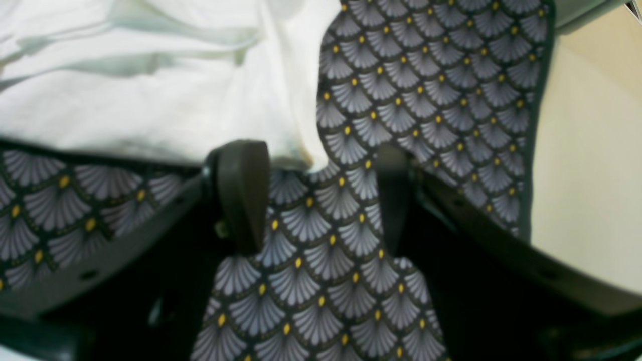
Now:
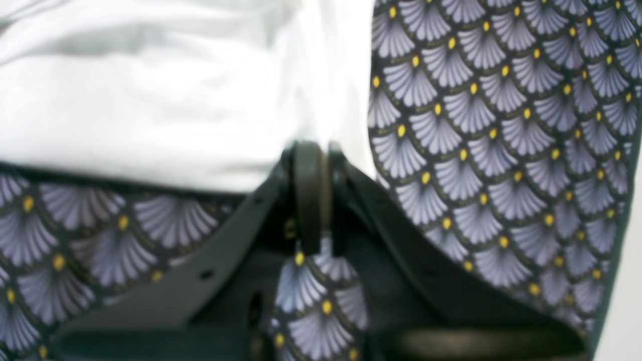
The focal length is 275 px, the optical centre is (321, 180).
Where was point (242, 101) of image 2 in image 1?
[229, 107]
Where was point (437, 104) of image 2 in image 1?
[372, 111]
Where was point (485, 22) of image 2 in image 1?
[403, 55]
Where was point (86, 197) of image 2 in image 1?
[113, 175]
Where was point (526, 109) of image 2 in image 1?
[437, 115]
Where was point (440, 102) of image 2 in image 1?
[373, 110]
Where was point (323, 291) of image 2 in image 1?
[293, 247]
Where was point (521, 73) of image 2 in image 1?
[431, 90]
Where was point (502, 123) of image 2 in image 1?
[420, 125]
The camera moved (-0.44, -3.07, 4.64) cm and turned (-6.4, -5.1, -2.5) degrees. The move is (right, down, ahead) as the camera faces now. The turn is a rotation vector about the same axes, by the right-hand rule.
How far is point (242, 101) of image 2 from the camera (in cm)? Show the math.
Same point in image 1: (229, 107)
Lens distortion: small
With the camera's turn undone = (229, 107) rotated by (6.4, 5.1, 2.5) degrees = (257, 72)
Parallax in y = 72 − 101 = -29 px
Pixels from centre = 72 − 180 = -108 px
Depth = (focal length × move down − pixels from centre × move ahead) / parallax = (275 × (-3.07) − (-108) × 4.64) / (-29) = (-844.25 − (-501.12)) / (-29) = -343.13 / (-29) = 11.8 cm
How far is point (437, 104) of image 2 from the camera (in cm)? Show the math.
Same point in image 1: (372, 111)
Lens distortion: small
With the camera's turn undone = (372, 111) rotated by (6.4, 5.1, 2.5) degrees = (404, 78)
Parallax in x = 404 − 437 = -33 px
Pixels from centre = 404 − 321 = 83 px
Depth = (focal length × move right − pixels from centre × move ahead) / parallax = (275 × (-0.44) − 83 × 4.64) / (-33) = (-121 − 385.12) / (-33) = -506.12 / (-33) = 15.3 cm
